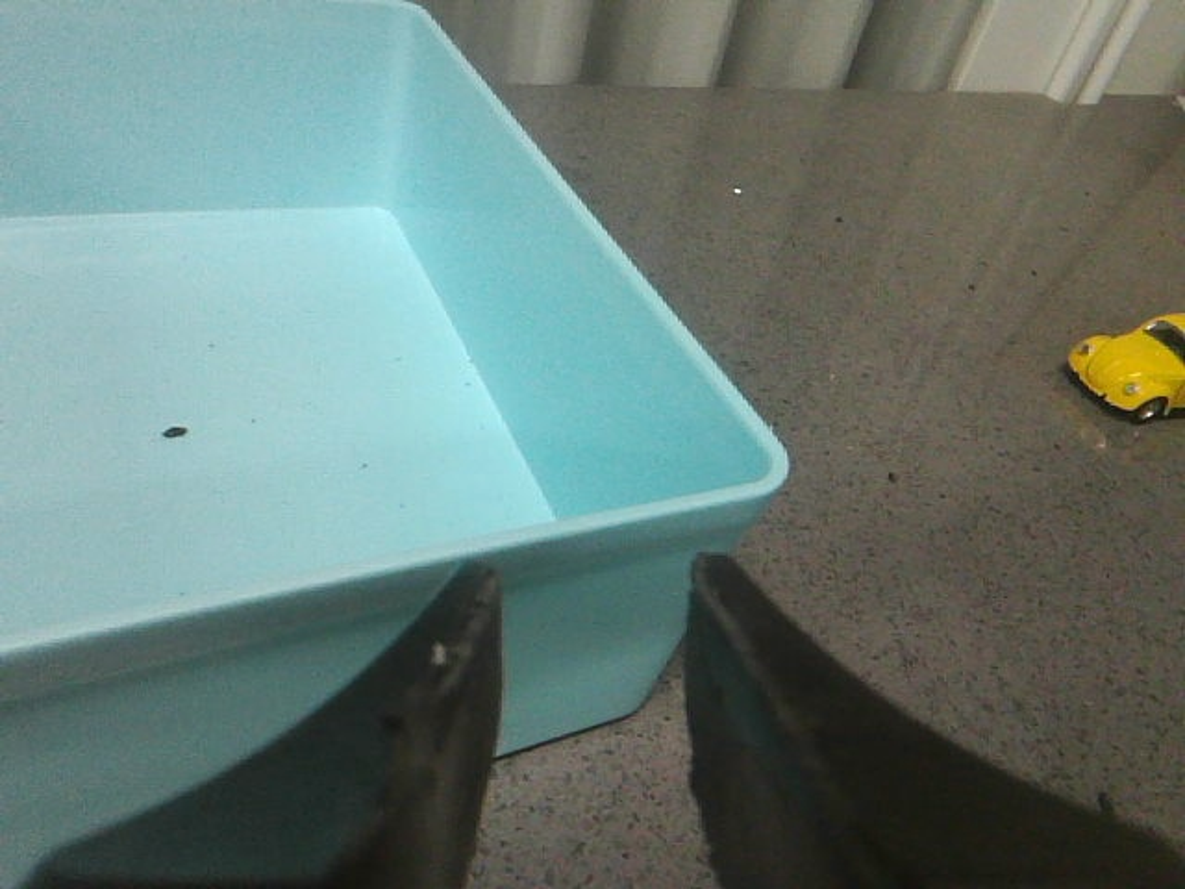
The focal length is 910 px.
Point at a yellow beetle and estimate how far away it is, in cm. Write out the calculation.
Position in the image: (1134, 371)
Edge pixels: (1124, 334), (1150, 419)
Span in the image = sqrt((1150 - 1124)**2 + (419 - 334)**2) = 89 px
Actual span ~ 4.5 cm
Distance from the camera = focal length * actual span / span in the image = 910 * 4.5 / 89 = 46.0 cm
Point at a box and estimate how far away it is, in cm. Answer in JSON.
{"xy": [330, 352], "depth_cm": 36.3}
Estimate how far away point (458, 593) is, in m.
0.101
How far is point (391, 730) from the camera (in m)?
0.072
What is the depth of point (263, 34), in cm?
40.1
